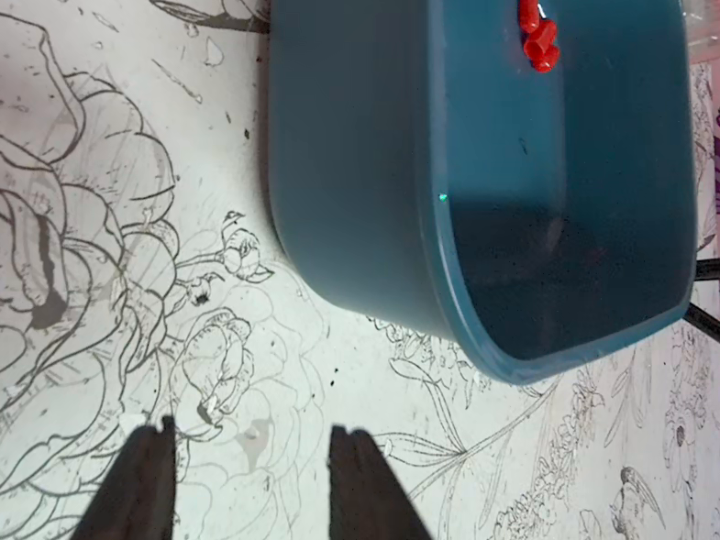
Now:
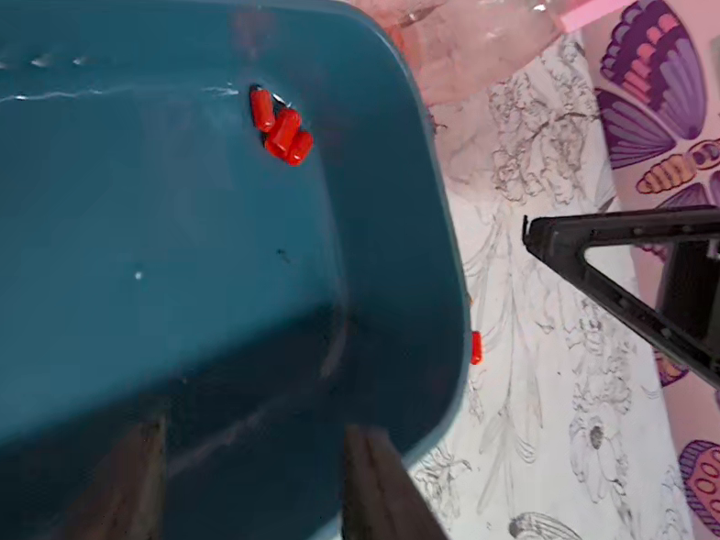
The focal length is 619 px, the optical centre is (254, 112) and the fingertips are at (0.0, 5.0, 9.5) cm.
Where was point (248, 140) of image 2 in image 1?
[513, 35]
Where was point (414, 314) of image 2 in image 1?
[636, 225]
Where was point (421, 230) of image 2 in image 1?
[653, 156]
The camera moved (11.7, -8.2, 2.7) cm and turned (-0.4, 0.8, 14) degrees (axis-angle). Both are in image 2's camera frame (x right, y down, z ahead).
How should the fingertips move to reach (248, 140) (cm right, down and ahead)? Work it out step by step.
In image 1: (513, 35)
Lens distortion: small
With the camera's turn undone = (513, 35) rotated by (0.4, -0.8, -14) degrees = (477, -28)
Parallax in x = 477 - 248 = 229 px
Pixels from centre = 477 - 254 = 223 px
Depth = (focal length * move right - pixels from centre * move ahead) / parallax = (619 * 11.7 - 223 * 2.7) / 229 = (7242.3 - 602.1) / 229 = 6640.2 / 229 = 29.0 cm
Right of the camera = (x - centre x) * depth / focal length = (248 - 254) * 29.0 / 619 = -0.3 cm
Down from the camera = (y - centre y) * depth / focal length = (140 - 112) * 29.0 / 619 = 1.3 cm
Offset = (right, down, depth) - fingertips = (-0.3, 1.3, 29.0) - (0.0, 5.0, 9.5) = (-0.3, -3.7, 19.5) cm
Between the fingers? no
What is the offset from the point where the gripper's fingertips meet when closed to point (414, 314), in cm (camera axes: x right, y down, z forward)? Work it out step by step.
In image 1: (636, 225)
Lens distortion: small
With the camera's turn undone = (636, 225) rotated by (0.4, -0.8, -14) degrees = (639, 126)
Parallax in x = 639 - 414 = 225 px
Pixels from centre = 639 - 254 = 385 px
Depth = (focal length * move right - pixels from centre * move ahead) / parallax = (619 * 11.7 - 385 * 2.7) / 225 = (7242.3 - 1039.5) / 225 = 6202.8 / 225 = 27.6 cm
Right of the camera: about 7.2 cm
Down from the camera: about 8.5 cm
Offset = (right, down, depth) - fingertips = (7.2, 8.5, 27.6) - (0.0, 5.0, 9.5) = (7.2, 3.5, 18.1) cm
Between the fingers? no
